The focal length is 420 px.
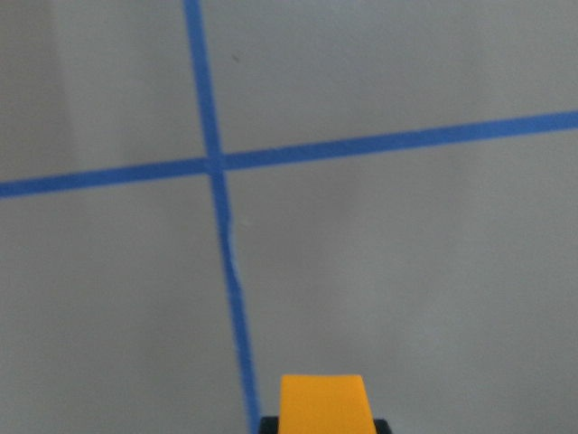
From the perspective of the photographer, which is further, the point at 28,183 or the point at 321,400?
the point at 28,183

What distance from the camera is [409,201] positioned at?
245 millimetres

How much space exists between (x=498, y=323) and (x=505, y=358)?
0.076 feet

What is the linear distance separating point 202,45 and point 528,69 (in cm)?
18.4

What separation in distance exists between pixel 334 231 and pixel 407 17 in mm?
127

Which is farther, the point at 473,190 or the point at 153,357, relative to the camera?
the point at 153,357

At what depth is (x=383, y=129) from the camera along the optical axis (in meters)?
0.241

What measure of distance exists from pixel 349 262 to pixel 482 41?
145 millimetres

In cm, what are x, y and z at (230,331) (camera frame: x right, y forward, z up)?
(-3.7, 26.1, -7.2)

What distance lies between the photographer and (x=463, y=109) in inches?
9.33

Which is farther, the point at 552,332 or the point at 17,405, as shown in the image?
the point at 17,405

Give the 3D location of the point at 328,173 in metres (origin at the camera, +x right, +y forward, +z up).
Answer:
(0.022, 0.246, 0.025)

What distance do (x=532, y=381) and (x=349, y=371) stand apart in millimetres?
111

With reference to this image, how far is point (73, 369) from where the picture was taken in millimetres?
271

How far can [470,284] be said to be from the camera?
249mm

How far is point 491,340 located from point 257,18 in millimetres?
235

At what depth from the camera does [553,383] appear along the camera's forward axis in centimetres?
25.4

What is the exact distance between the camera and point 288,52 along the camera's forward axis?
23.8cm

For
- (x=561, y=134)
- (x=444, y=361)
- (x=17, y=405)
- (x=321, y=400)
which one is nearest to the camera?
(x=321, y=400)

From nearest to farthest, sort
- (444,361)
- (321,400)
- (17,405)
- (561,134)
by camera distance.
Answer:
(321,400) < (561,134) < (444,361) < (17,405)

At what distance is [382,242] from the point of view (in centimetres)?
24.9

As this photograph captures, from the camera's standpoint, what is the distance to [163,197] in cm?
25.3

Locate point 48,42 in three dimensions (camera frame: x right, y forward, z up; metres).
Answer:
(-0.143, 0.246, 0.102)
